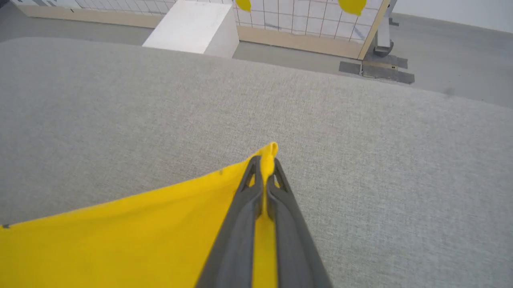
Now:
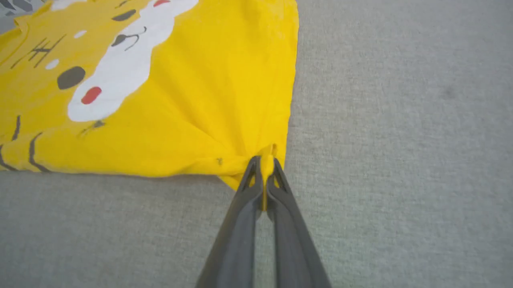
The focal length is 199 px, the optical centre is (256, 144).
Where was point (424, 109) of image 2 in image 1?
out of view
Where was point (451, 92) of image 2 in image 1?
out of view
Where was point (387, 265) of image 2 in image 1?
out of view
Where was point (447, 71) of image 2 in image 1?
out of view
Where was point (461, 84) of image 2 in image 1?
out of view
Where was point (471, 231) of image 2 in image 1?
out of view
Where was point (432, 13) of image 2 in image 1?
out of view
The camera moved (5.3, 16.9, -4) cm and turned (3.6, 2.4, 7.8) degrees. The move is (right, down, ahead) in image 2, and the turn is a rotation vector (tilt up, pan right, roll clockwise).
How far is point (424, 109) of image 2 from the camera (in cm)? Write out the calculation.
Match in image 1: out of view, so can't triangulate
Depth by eye ≈ 14.9 cm
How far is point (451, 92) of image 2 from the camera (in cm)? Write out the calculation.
Match in image 1: out of view, so can't triangulate
Depth by eye ≈ 15.5 cm
